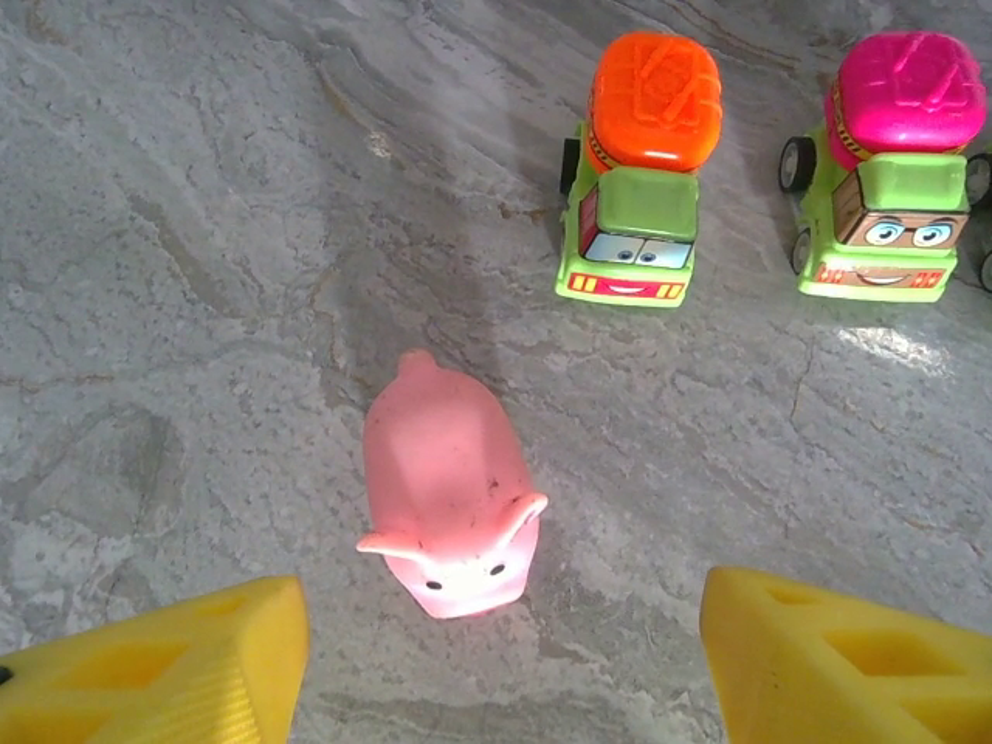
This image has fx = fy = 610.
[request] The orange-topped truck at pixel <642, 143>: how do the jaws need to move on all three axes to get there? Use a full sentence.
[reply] My fingers reach the orange-topped truck at pixel <642, 143> once I move 2.7 cm to the right, 6.2 cm up and 5.4 cm forward.
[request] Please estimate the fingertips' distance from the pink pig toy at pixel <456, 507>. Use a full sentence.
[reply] From the end effector fingertips to the pink pig toy at pixel <456, 507> it is 1.9 cm.
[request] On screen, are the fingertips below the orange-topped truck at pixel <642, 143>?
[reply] Yes.
